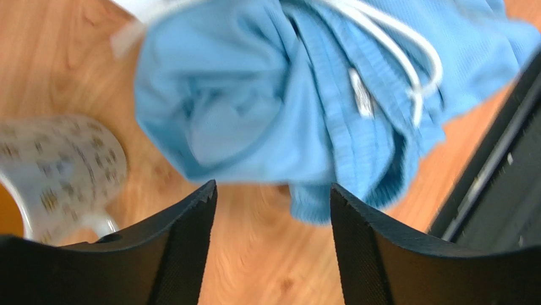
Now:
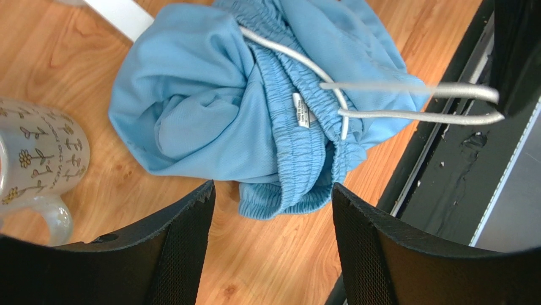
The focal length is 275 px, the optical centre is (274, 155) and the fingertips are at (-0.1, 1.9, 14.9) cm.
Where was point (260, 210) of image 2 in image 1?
[314, 212]
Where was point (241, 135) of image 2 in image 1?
[288, 132]
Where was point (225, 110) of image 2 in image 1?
[264, 105]
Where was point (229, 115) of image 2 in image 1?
[270, 110]
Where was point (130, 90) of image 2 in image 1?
[152, 91]
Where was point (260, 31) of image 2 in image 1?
out of view
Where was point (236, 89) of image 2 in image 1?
[277, 75]
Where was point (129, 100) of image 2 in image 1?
[153, 101]
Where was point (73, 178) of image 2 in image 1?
[112, 191]
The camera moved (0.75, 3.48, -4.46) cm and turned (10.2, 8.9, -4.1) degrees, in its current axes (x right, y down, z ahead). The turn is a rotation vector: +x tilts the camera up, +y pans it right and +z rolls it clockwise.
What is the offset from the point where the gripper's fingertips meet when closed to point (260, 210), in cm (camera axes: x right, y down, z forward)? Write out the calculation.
In image 1: (314, 212)
Lens distortion: small
With the camera's turn undone = (314, 212) rotated by (-10.2, -8.9, 4.1) degrees = (266, 266)
Disparity in y = 266 − 210 = 56 px
Pixels from centre = 266 − 155 = 111 px
Depth = (focal length × move down − pixels from centre × move ahead) / disparity = (275 × 3.48 − 111 × (-4.46)) / 56 = (957 − (-495.06)) / 56 = 1452.06 / 56 = 25.9 cm
Right of the camera = (x − centre x) × depth / focal length = (260 − 274) × 25.9 / 275 = -1.3 cm
Down from the camera = (y − centre y) × depth / focal length = (210 − 155) × 25.9 / 275 = 5.2 cm
From the fingertips = (right, down, depth) − fingertips = (-1.3, 5.2, 25.9) − (-0.1, 1.9, 14.9) = (-1.2, 3.3, 11.0) cm
Would closing now pinch that exact spot? no
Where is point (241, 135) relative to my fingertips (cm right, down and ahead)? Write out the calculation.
In image 1: (288, 132)
Lens distortion: small
With the camera's turn undone = (288, 132) rotated by (-10.2, -8.9, 4.1) degrees = (245, 181)
Disparity in y = 181 − 135 = 46 px
Pixels from centre = 181 − 155 = 26 px
Depth = (focal length × move down − pixels from centre × move ahead) / disparity = (275 × 3.48 − 26 × (-4.46)) / 46 = (957 − (-115.96)) / 46 = 1072.96 / 46 = 23.3 cm
Right of the camera = (x − centre x) × depth / focal length = (241 − 274) × 23.3 / 275 = -2.8 cm
Down from the camera = (y − centre y) × depth / focal length = (135 − 155) × 23.3 / 275 = -1.7 cm
From the fingertips = (right, down, depth) − fingertips = (-2.8, -1.7, 23.3) − (-0.1, 1.9, 14.9) = (-2.7, -3.6, 8.4) cm
Would closing now pinch that exact spot? no
